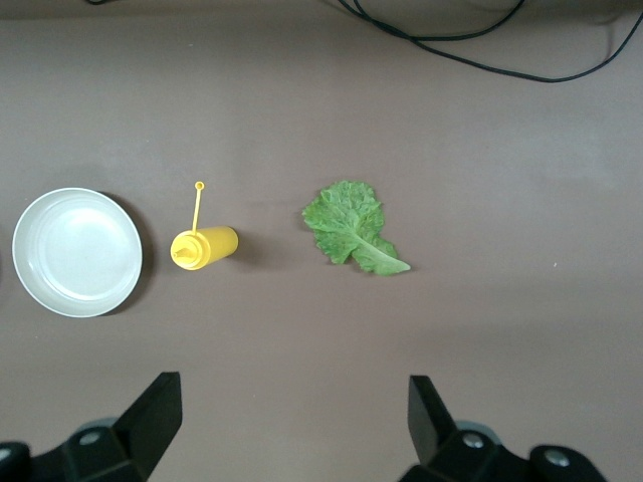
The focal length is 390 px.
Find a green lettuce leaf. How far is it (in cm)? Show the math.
Position in the image: (345, 216)
Edge pixels: (329, 186), (372, 271)
Size in pixels = √((372 − 329)² + (271 − 186)²) = 95 px
Physical size ≈ 14.2 cm
Distance = focal length × physical size / size in pixels = 390 × 14.2 / 95 = 58.3 cm
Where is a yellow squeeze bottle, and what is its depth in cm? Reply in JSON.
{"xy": [195, 248], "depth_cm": 44.9}
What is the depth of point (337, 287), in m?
0.602
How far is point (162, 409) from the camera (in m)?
0.133
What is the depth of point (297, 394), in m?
0.618
